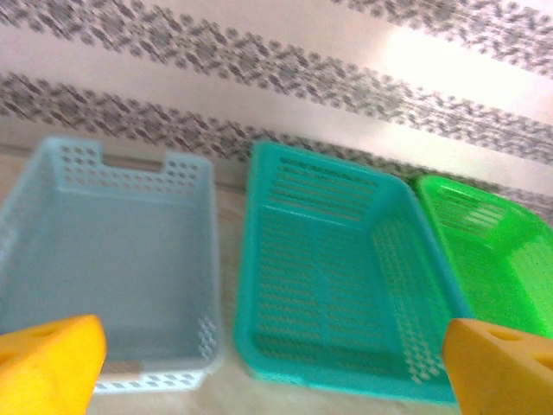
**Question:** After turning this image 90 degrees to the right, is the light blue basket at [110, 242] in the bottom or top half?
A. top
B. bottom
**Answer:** A

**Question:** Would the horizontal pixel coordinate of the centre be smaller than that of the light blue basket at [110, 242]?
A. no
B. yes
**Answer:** A

